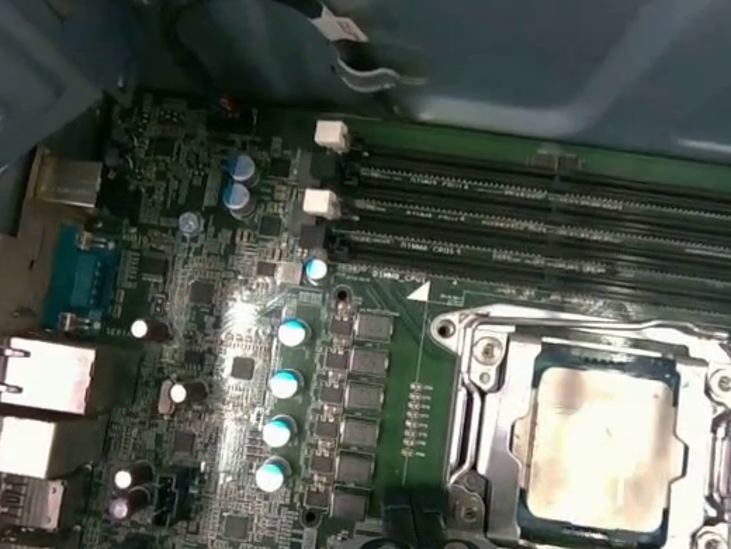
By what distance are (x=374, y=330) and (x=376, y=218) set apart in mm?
34

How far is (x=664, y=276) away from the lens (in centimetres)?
16.8

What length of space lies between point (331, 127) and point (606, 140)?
0.281 feet

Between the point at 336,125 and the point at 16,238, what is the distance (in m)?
0.090

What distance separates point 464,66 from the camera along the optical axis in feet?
0.492

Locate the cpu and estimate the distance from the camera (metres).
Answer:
[595, 437], 0.156 metres

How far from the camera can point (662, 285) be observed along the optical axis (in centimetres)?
16.8

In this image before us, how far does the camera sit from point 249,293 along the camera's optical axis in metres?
0.173

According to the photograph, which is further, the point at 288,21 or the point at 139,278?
the point at 139,278

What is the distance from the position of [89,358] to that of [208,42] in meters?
0.087

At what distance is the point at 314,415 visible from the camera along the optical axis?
6.55 inches

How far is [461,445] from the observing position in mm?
161

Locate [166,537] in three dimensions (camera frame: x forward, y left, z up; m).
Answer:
(0.163, 0.059, -0.078)

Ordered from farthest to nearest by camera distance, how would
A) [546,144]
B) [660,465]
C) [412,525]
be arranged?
1. [546,144]
2. [660,465]
3. [412,525]

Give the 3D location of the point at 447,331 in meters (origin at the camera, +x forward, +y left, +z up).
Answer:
(0.169, -0.025, -0.017)

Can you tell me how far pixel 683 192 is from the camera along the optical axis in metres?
0.171

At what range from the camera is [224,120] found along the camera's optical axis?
0.181 metres

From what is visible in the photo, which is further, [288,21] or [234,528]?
[234,528]
